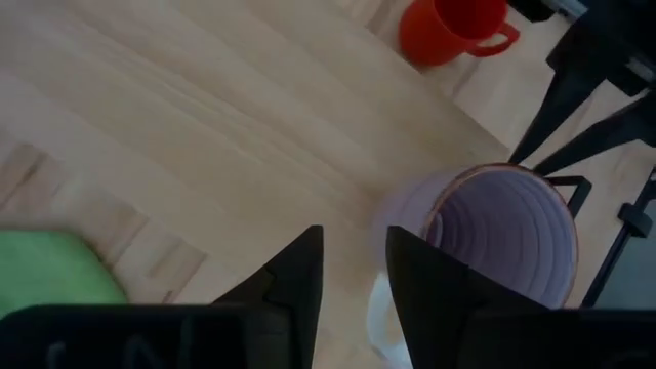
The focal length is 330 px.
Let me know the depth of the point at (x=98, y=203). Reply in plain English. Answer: 13.1 inches from the camera.
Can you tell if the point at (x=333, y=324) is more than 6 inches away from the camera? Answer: yes
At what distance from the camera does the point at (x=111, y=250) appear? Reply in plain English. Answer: Estimated at 13.2 inches.
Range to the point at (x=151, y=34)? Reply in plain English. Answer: Somewhere near 8.5 inches.
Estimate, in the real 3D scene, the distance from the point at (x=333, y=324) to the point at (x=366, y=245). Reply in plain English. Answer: I get 2.4 inches.
